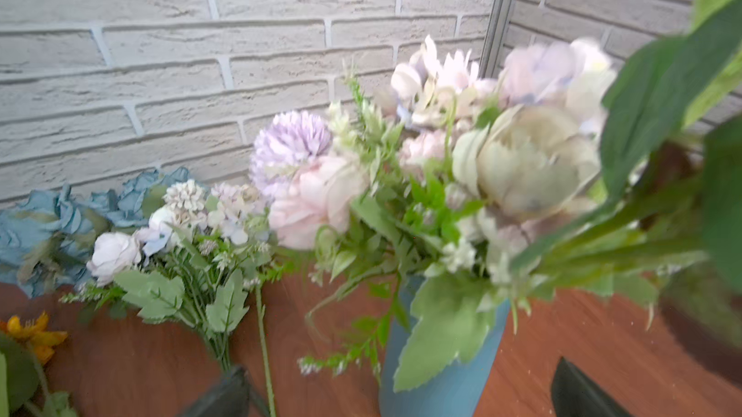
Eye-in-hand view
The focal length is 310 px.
<question>If each object's y is its pixel distance from the top edge of the image, which is farther from zero, the white flower at (115, 249) or the blue vase at (426, 414)?</question>
<answer>the blue vase</answer>
<question>Should an alarm that triggers when the white flower at (115, 249) is right of the gripper in the camera view stay silent?</question>
<answer>yes</answer>
<question>Starting at the middle of the photo, does the path to the white flower at (115, 249) head away from or towards the right border?</question>
<answer>away from</answer>
